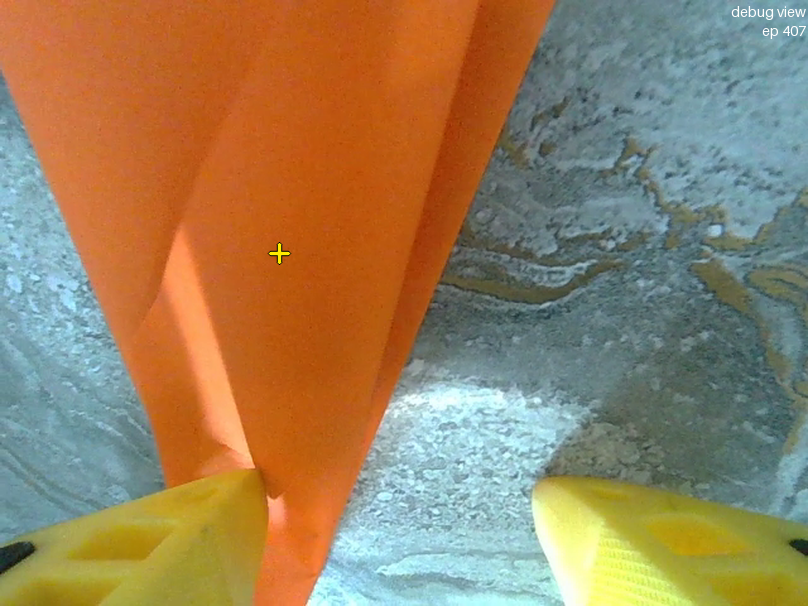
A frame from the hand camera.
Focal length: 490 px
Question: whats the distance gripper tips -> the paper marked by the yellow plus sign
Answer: Approximately 5.1 cm

